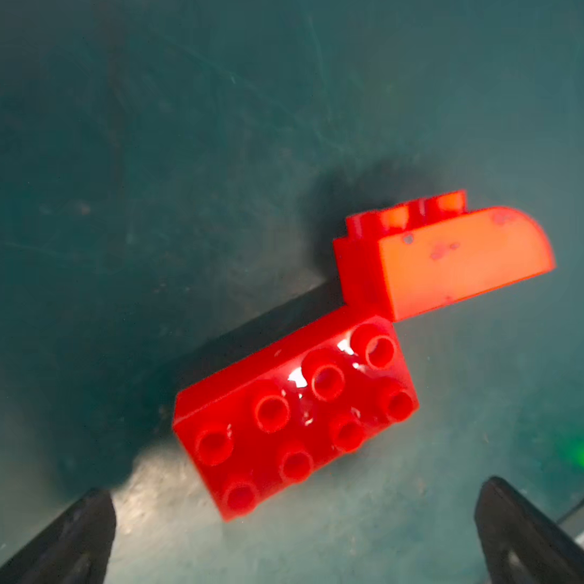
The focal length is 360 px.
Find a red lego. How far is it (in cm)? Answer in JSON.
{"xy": [290, 408], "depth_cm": 9.3}
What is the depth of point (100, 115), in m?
0.092
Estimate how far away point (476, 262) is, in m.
0.087
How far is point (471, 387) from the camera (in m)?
0.133
